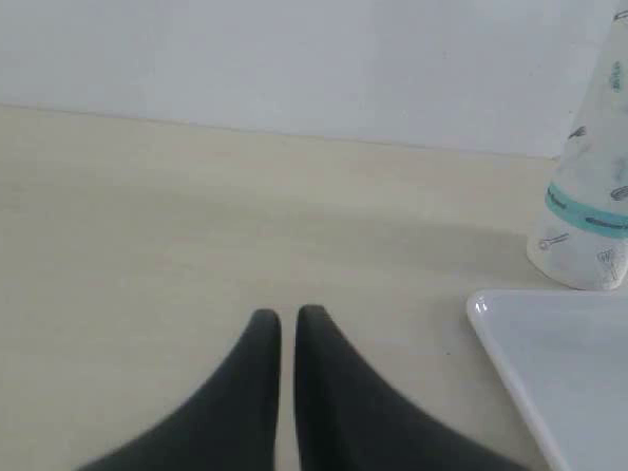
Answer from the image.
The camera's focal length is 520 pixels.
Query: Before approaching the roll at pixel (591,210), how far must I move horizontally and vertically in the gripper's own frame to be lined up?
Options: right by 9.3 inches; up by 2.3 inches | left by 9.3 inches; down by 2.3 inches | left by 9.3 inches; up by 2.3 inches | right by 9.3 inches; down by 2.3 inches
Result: right by 9.3 inches; down by 2.3 inches
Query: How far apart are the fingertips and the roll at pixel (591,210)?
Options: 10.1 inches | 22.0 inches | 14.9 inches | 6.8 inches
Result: 14.9 inches
